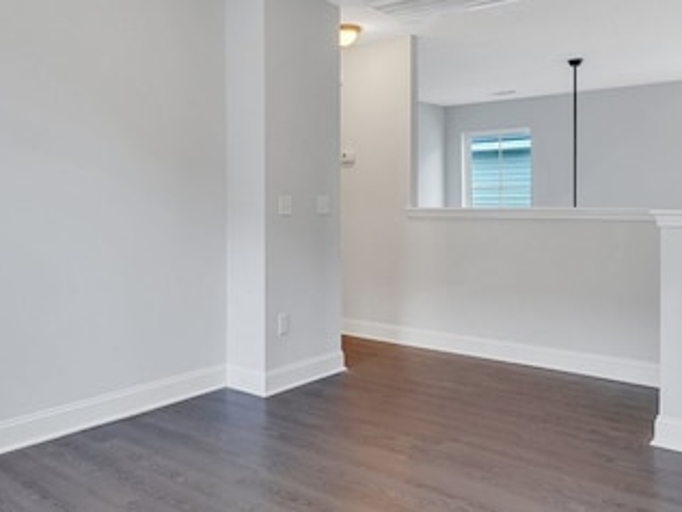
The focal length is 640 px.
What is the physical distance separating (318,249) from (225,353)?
0.89 metres

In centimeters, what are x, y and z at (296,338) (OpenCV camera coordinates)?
(-30, 50, 406)

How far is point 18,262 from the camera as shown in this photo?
107 inches

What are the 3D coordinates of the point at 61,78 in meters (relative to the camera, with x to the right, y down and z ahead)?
(-1.34, -0.85, 2.84)

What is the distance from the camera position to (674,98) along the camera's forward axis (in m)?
8.11

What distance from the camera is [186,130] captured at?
140 inches

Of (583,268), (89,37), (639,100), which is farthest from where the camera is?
(639,100)

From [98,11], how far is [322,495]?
2.46m

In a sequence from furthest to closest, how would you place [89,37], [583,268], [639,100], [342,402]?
[639,100], [583,268], [342,402], [89,37]

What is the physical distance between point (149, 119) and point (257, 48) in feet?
2.63

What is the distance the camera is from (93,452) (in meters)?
2.82

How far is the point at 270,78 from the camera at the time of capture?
3.70 meters

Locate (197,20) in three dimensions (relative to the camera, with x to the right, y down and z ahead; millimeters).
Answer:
(-839, -1378, 3560)

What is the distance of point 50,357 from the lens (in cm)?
292

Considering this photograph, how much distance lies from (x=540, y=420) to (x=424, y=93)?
541 centimetres

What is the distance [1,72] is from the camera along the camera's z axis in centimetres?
258

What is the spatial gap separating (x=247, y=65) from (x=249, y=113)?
29cm

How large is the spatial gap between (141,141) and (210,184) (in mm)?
574

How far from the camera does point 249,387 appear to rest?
152 inches

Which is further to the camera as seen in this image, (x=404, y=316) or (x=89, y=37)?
(x=404, y=316)

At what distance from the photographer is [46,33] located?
2.75 metres

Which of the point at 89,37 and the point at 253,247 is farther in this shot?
the point at 253,247

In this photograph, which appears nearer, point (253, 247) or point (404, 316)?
point (253, 247)
